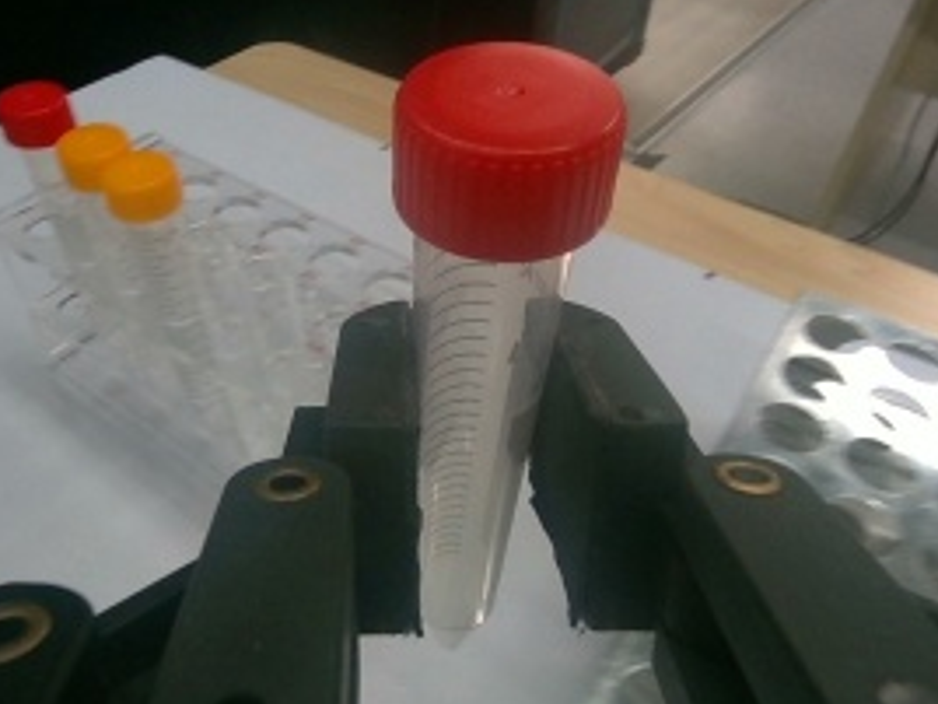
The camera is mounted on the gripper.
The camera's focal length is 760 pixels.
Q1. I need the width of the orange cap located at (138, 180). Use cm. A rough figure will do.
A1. approximately 2cm

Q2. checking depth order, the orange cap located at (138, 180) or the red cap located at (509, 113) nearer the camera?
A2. the red cap

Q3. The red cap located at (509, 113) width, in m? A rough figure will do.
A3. approximately 0.02m

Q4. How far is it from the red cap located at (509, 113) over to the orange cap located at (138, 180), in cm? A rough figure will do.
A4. approximately 17cm

